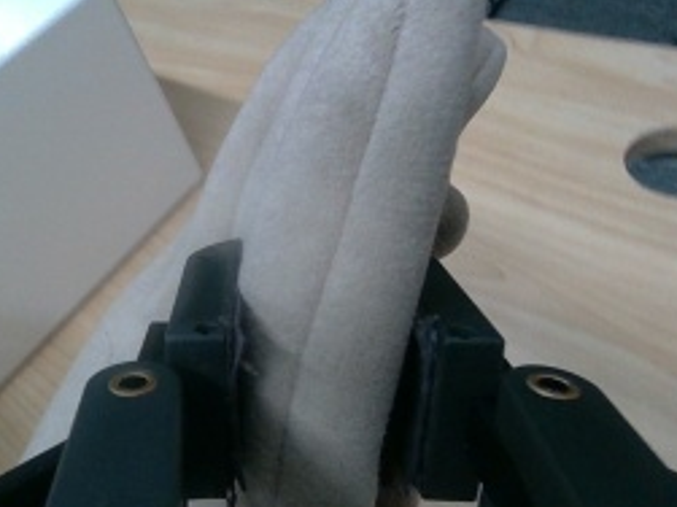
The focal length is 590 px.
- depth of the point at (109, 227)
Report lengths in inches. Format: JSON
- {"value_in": 13.0}
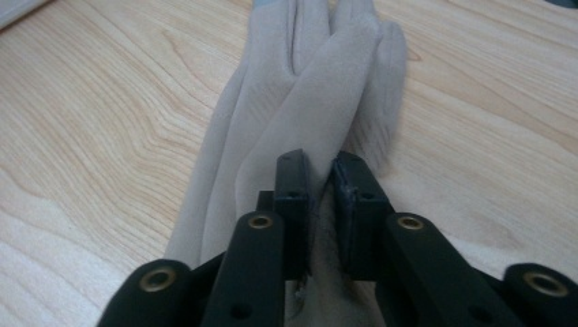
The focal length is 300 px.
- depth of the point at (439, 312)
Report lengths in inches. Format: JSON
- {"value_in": 1.8}
